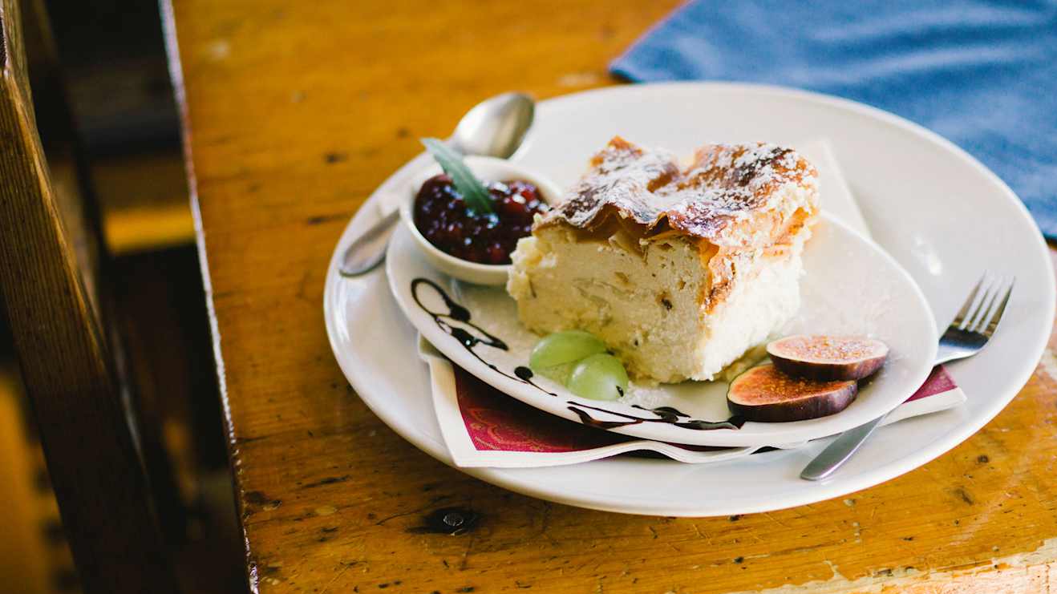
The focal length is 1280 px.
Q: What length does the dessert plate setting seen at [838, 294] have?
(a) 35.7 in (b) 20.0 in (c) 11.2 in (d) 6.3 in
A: c
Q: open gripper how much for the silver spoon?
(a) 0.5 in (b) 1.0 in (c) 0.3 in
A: b
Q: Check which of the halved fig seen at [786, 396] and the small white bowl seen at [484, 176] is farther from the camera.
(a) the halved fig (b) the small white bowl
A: b
